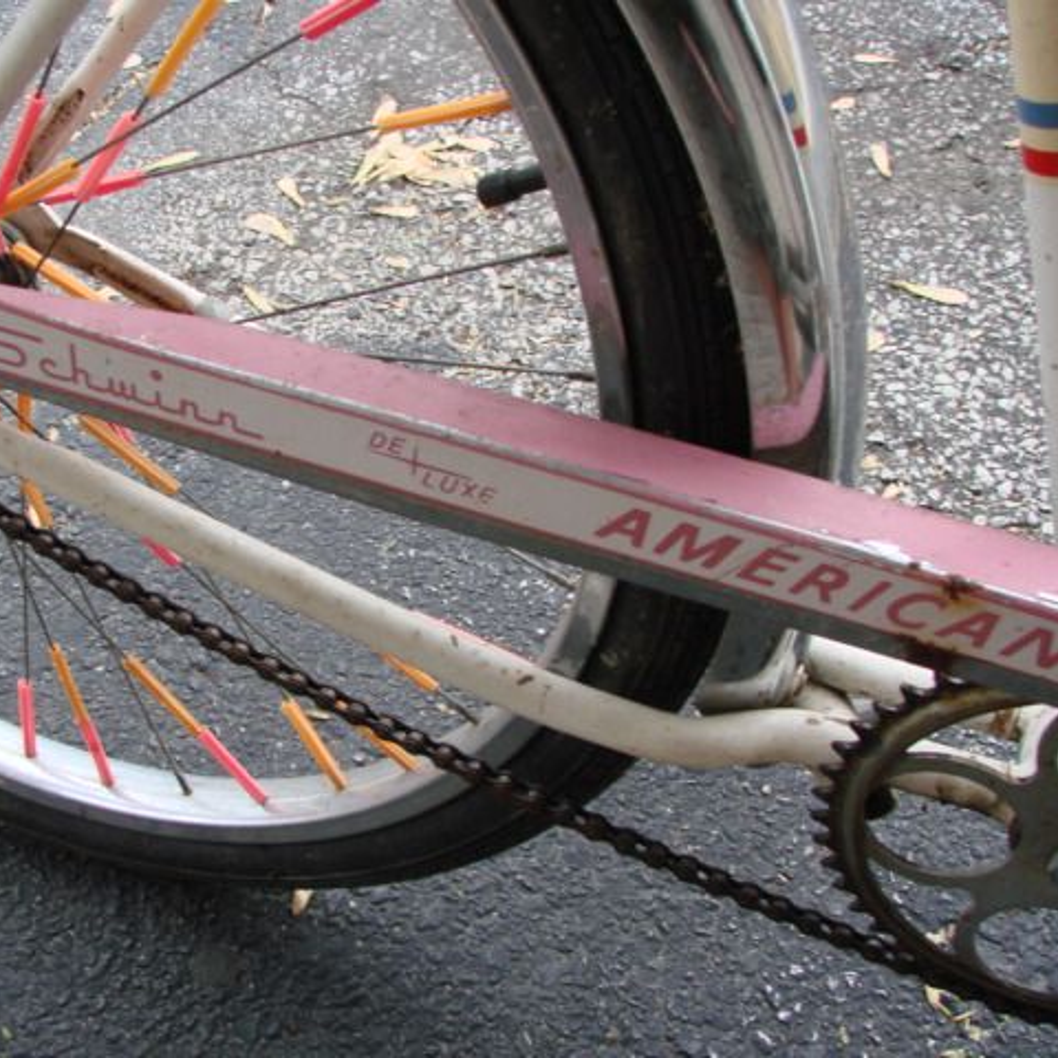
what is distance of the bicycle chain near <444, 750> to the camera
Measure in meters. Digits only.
0.886
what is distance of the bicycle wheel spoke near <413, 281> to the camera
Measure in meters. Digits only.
0.898
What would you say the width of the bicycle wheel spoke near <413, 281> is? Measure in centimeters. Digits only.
0.2
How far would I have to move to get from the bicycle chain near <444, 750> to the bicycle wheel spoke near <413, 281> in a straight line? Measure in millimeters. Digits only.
173
